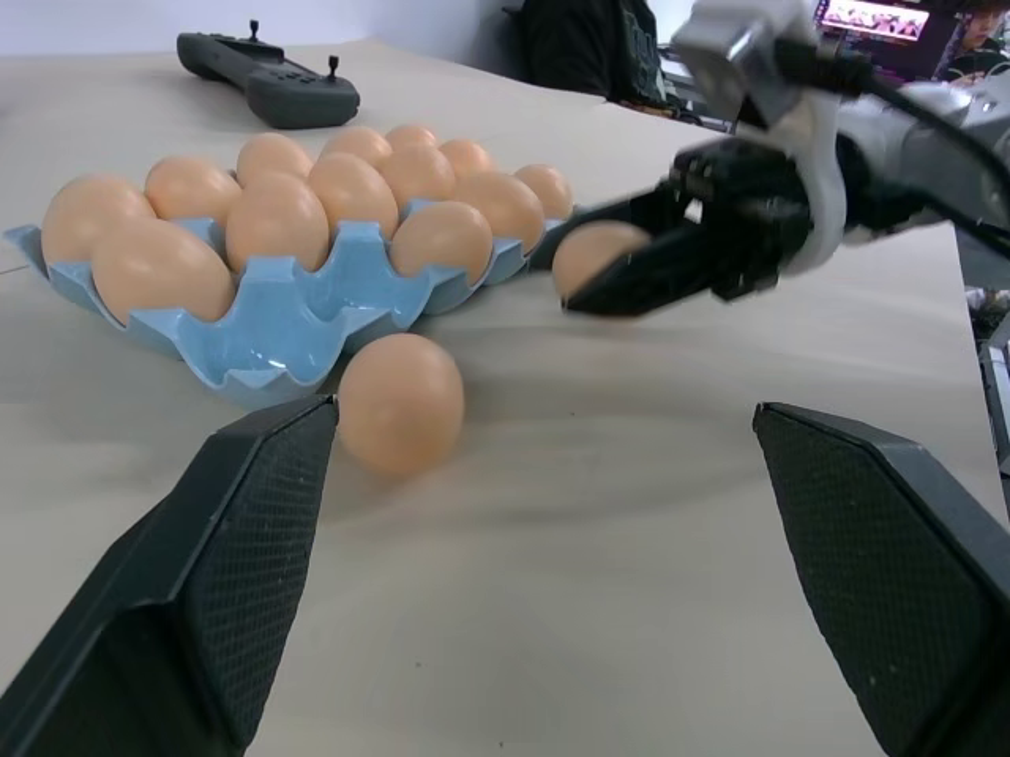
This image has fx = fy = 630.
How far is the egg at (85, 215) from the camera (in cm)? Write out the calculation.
Real span: about 4.0 cm
Endpoints: (41, 245), (133, 185)
Apparent span = sqrt((133 - 41)^2 + (245 - 185)^2) = 110 px
Depth = focal length * real span / apparent span = 630 * 4.0 / 110 = 22.9 cm
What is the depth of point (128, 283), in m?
0.201
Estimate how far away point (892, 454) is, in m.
0.073
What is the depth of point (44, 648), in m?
0.054
